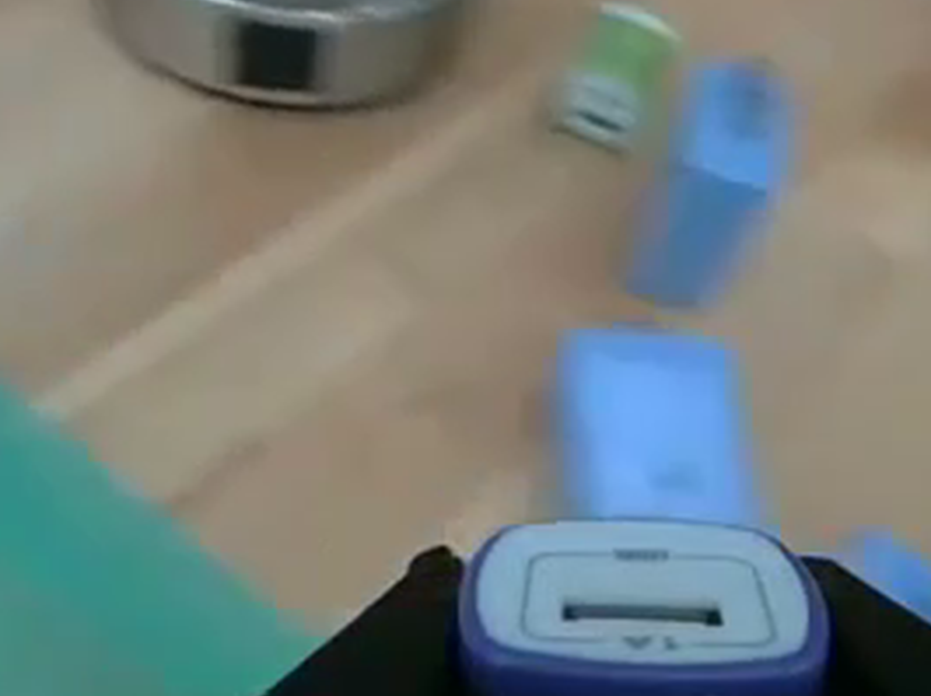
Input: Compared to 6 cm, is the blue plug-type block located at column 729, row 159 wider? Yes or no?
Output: No
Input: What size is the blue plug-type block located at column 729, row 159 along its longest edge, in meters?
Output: 0.071 m
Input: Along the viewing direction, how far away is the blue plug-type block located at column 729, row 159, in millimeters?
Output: 300 mm
